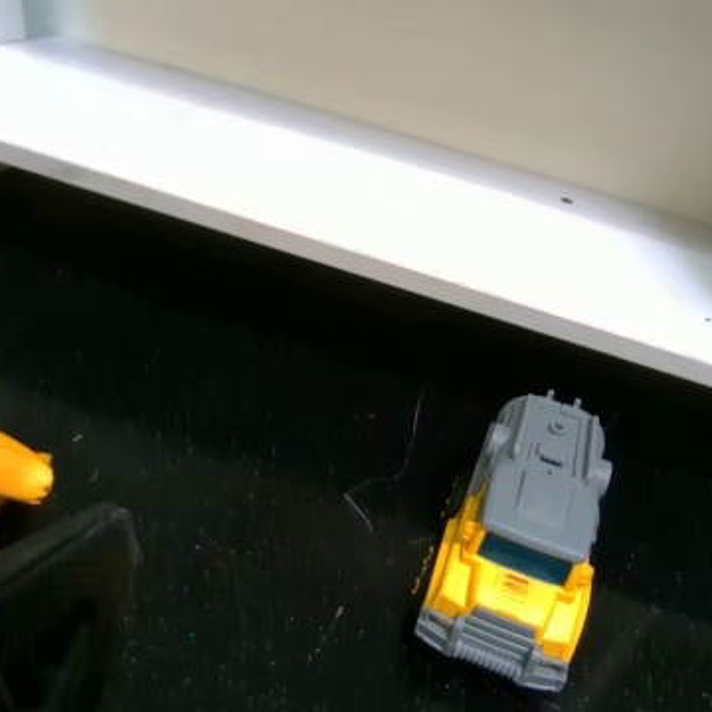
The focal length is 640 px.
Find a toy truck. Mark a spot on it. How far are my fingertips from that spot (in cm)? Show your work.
Where the fingertips would meet: at (405, 594), depth ≈ 9.6 cm
Toy truck: at (503, 614), depth ≈ 22.5 cm
Forward = object depth - fingertip depth = 22.5 - 9.6 = 12.9 cm
Right of the fingertips ≈ 3.5 cm
Down from the fingertips ≈ 5.4 cm
Straight-line distance = √(forward² + right² + down²) = √(12.9² + 3.5² + 5.4²) = 14.4 cm
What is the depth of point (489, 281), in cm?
30.2
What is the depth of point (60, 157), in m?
0.319
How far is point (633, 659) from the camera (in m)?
0.261
